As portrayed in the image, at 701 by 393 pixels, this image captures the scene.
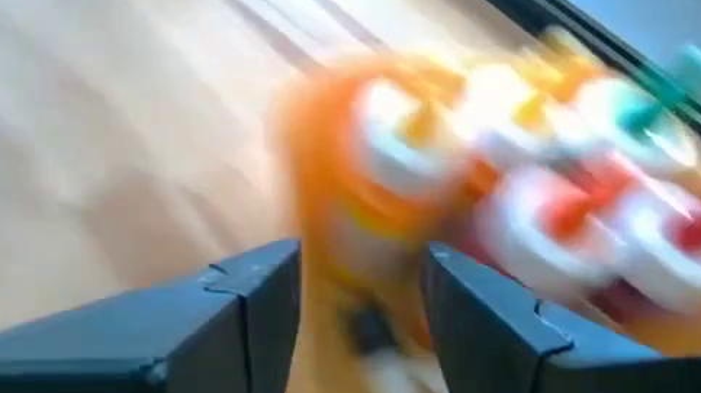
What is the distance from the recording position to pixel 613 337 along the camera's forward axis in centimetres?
6.6

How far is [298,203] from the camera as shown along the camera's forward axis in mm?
165

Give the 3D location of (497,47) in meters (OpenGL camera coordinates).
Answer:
(0.090, 0.092, -0.290)

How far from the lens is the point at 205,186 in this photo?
214 mm

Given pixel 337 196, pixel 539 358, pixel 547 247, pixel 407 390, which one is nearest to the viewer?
pixel 539 358

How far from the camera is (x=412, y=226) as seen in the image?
147 mm

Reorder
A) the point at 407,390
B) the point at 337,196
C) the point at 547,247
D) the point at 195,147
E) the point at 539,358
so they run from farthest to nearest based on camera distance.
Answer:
the point at 195,147 → the point at 407,390 → the point at 337,196 → the point at 547,247 → the point at 539,358

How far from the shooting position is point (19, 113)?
0.21 m

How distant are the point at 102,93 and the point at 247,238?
0.352 feet

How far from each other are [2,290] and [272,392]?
16.2 cm

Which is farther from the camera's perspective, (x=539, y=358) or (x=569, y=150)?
(x=569, y=150)

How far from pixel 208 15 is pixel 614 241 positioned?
234 millimetres

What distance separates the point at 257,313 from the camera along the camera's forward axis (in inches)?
2.80

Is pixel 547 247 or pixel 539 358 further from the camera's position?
pixel 547 247

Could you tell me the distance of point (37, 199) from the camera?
0.647 ft

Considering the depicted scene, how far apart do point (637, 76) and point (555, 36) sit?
0.05m

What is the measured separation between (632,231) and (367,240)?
0.07 meters

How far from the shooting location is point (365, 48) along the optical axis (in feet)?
0.89

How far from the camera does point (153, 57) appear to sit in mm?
241

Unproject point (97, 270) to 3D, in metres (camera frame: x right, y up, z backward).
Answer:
(-0.105, -0.031, -0.189)

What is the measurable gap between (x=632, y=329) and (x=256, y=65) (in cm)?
20.5

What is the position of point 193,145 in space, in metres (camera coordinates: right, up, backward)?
(-0.076, 0.025, -0.223)
